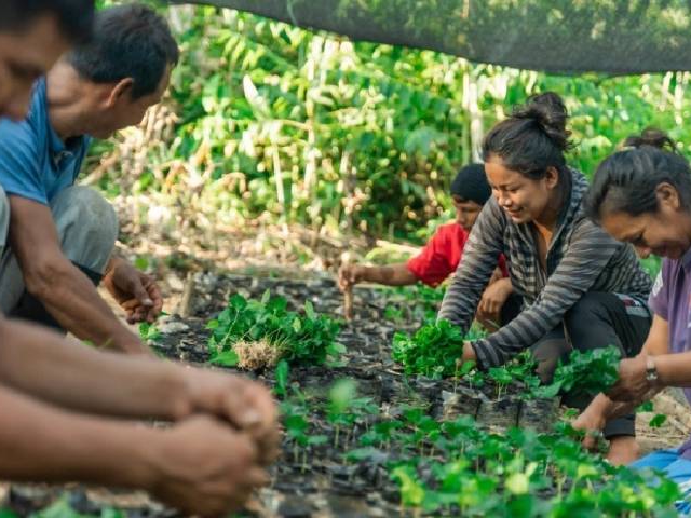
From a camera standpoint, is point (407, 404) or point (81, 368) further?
point (407, 404)

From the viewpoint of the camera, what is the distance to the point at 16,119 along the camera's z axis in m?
2.13

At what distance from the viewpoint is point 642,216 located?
380 cm

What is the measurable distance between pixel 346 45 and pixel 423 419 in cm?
635

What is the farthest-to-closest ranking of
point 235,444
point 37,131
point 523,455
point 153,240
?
point 153,240 > point 37,131 > point 523,455 > point 235,444

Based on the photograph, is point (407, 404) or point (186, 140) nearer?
point (407, 404)

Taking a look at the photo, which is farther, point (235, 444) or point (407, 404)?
point (407, 404)

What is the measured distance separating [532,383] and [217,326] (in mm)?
1164

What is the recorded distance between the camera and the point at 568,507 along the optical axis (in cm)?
261

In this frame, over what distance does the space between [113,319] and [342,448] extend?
0.76m

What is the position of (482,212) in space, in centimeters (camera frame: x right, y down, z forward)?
(56, -19, 533)

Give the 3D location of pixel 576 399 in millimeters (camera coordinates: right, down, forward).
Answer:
(880, 538, 4938)

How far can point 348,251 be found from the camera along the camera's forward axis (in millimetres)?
9320

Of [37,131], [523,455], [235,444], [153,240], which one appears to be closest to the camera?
[235,444]

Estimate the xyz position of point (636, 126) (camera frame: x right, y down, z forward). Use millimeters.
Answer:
(2145, -975, 9537)

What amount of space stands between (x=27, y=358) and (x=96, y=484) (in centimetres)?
46

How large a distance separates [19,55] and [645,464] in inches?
107

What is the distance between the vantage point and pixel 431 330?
4.69m

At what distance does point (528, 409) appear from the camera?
14.8 ft

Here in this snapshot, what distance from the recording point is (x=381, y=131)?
9811mm

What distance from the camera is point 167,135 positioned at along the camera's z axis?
10395mm

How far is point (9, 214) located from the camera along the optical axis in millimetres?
3983

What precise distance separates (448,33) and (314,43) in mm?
5347
